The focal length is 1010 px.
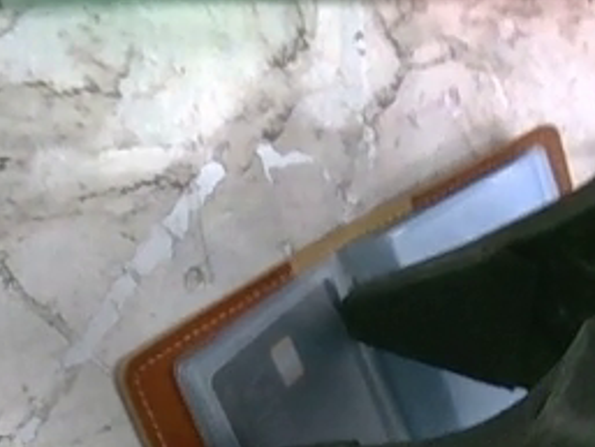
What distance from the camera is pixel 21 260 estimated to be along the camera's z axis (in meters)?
0.218

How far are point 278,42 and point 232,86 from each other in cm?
1.9

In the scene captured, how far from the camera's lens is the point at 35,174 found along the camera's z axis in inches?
8.70

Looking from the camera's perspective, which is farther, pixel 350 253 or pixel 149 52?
pixel 350 253

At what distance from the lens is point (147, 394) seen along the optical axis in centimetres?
22.9

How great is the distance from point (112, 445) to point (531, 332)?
10.2cm

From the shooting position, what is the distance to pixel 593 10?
34.6 cm

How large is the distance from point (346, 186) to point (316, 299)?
0.034 meters

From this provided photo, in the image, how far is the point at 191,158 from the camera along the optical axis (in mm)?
246

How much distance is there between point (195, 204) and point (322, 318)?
46 millimetres

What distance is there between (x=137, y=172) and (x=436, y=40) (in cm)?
10.8

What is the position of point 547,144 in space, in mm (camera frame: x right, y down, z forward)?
(78, -24, 323)

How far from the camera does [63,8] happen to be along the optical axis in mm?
227

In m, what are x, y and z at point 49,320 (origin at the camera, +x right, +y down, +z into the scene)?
(-0.055, 0.022, 0.221)

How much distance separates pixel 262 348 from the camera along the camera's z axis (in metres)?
0.249

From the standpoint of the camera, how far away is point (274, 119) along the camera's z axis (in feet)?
0.859

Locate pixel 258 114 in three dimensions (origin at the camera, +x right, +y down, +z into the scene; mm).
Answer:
(-10, -27, 259)

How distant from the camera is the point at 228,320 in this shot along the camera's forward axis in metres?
0.246

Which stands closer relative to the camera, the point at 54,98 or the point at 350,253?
the point at 54,98

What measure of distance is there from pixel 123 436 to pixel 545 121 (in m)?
0.174
